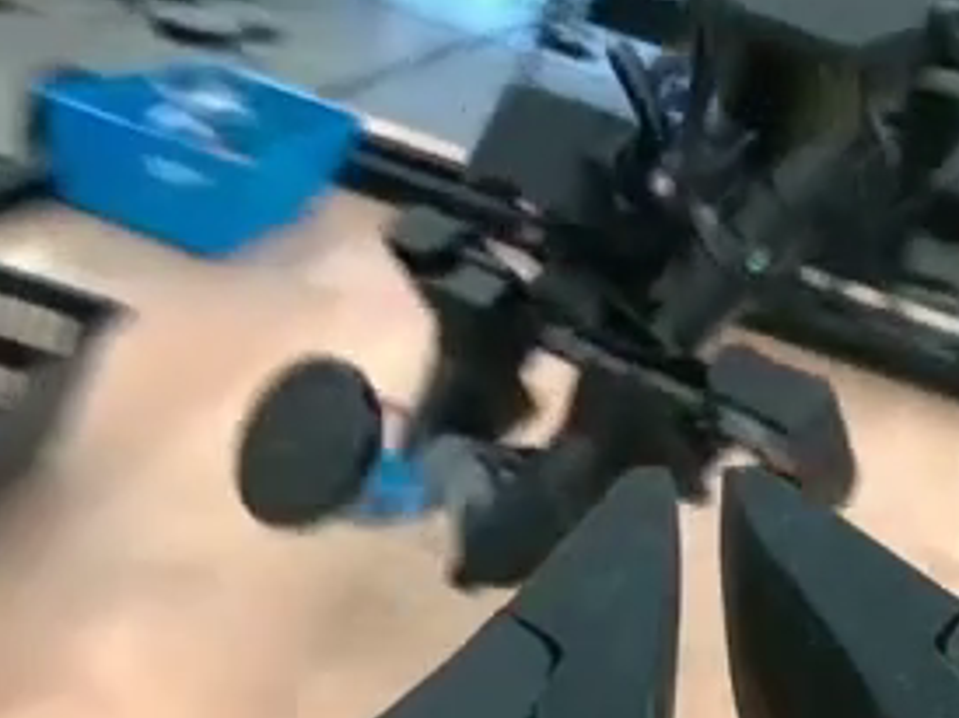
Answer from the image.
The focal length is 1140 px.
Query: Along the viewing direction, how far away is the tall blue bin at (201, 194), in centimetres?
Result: About 54.5 centimetres.
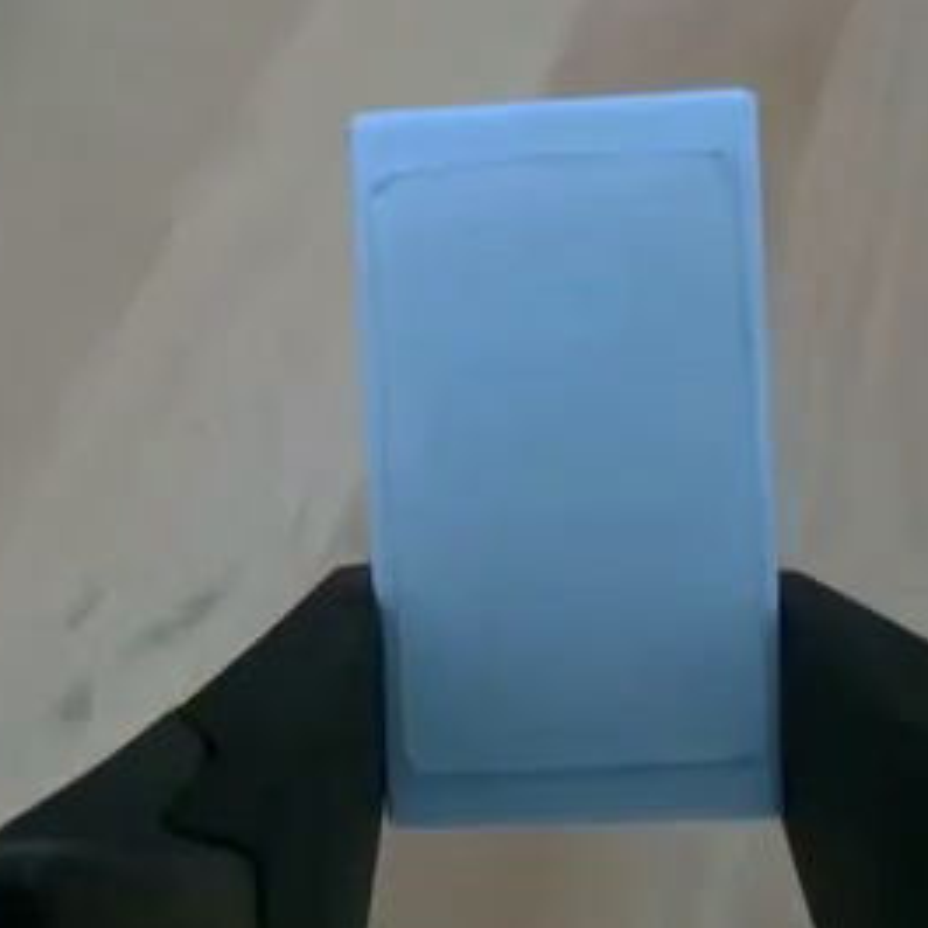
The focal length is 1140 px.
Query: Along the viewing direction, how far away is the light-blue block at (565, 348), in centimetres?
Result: About 9.6 centimetres.
